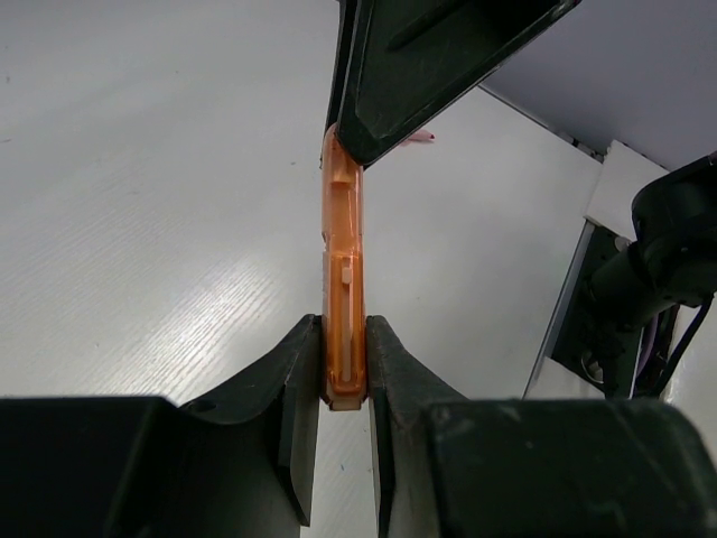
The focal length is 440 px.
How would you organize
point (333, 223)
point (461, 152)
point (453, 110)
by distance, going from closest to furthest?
1. point (333, 223)
2. point (461, 152)
3. point (453, 110)

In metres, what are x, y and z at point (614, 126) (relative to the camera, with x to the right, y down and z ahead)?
(0.348, -0.205, 0.597)

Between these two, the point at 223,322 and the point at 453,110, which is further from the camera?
the point at 453,110

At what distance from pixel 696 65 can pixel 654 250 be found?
34.1 cm

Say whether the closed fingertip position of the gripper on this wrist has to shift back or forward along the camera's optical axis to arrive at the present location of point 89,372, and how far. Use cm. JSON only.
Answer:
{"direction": "forward", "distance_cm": 12.0}

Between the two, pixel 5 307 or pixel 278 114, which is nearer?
pixel 5 307

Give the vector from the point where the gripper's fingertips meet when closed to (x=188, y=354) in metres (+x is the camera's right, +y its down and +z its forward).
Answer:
(-0.110, 0.037, 0.143)

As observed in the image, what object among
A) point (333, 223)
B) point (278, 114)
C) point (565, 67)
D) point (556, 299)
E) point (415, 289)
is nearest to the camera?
point (333, 223)

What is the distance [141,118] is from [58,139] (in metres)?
0.069

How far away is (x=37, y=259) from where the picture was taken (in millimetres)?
298

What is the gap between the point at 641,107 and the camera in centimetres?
56.7

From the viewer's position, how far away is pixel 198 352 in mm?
295

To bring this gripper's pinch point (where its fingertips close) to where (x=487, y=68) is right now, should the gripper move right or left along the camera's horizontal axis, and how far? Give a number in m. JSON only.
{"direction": "right", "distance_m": 0.044}

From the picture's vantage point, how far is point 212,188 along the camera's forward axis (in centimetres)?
37.2

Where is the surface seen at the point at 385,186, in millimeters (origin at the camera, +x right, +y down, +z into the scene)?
(24, -87, 431)

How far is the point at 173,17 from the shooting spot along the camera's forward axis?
48.1cm

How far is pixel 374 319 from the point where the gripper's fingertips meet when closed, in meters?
0.017

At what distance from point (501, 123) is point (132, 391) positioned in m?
0.499

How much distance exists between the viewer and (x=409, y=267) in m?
0.386

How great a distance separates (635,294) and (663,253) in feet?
0.195

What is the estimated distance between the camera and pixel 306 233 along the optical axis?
0.374 meters

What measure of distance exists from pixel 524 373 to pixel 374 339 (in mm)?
284

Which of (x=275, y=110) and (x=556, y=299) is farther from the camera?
(x=275, y=110)

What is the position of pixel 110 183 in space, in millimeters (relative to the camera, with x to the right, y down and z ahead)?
(-200, -73, 346)

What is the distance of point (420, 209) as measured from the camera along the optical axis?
428 millimetres

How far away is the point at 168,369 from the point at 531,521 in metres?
0.293

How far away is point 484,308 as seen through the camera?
0.385 meters
